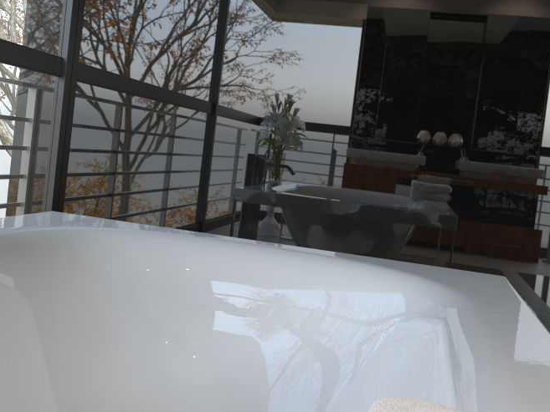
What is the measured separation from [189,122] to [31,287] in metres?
1.75

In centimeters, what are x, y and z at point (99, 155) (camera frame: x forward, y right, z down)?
(345, -83, -24)

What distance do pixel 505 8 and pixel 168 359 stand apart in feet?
6.84

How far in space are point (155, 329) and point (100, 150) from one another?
172 cm

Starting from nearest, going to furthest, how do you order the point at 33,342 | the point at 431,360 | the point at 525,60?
1. the point at 431,360
2. the point at 33,342
3. the point at 525,60

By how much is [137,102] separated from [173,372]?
1806 millimetres

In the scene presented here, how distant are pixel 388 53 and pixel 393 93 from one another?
17cm

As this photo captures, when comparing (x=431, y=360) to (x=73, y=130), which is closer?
(x=431, y=360)

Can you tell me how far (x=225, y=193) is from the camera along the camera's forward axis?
3.35 m

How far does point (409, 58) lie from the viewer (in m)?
3.17

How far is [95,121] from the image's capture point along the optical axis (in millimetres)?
3445

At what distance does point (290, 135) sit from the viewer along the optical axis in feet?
10.8

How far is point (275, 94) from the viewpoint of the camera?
10.8ft

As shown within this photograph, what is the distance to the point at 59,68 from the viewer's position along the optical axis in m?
3.37

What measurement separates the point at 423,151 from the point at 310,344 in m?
1.54

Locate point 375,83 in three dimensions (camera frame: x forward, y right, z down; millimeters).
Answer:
(3198, 430, -529)

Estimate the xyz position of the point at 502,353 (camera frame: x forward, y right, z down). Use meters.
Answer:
(1.15, 0.34, 0.22)

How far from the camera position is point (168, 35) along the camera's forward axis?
11.0 ft

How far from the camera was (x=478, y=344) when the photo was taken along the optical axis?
1198mm

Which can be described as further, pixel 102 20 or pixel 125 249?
pixel 102 20

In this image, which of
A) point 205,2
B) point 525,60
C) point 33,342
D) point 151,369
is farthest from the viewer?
point 205,2

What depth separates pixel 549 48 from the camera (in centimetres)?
306

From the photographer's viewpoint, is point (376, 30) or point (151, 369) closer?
point (151, 369)
